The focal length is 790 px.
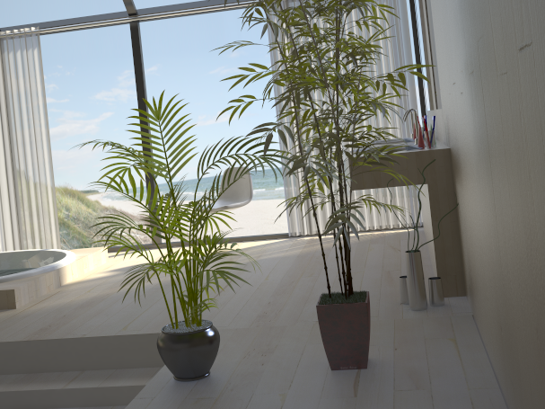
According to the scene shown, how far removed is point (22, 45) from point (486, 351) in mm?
5283

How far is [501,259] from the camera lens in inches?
93.6

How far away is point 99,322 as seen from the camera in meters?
4.49

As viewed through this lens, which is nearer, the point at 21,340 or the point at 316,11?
the point at 316,11

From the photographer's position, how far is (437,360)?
323 cm

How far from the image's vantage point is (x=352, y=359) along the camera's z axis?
126 inches

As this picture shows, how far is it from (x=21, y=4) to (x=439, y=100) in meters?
13.3

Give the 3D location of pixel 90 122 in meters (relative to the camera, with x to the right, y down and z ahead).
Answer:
(-3.88, -1.73, 16.72)

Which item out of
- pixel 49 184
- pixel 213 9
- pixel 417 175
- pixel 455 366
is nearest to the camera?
pixel 455 366

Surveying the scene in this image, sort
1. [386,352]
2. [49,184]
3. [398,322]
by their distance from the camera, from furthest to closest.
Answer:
[49,184] → [398,322] → [386,352]

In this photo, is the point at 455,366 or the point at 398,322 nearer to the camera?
the point at 455,366

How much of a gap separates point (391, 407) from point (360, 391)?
0.67 ft

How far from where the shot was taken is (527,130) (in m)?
1.62

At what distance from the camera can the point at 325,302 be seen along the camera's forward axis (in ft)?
10.5

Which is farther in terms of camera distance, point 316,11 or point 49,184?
point 49,184

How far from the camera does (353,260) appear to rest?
5.62 metres

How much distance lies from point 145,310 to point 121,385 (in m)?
0.82

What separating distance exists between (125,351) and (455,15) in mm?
2367

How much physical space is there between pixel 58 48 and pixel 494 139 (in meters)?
15.4

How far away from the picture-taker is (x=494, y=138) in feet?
7.23

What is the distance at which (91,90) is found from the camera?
54.7 ft

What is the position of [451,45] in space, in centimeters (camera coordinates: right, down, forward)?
(76, -67, 333)

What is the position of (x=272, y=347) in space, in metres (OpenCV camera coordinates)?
(0.00, 0.63, 3.65)
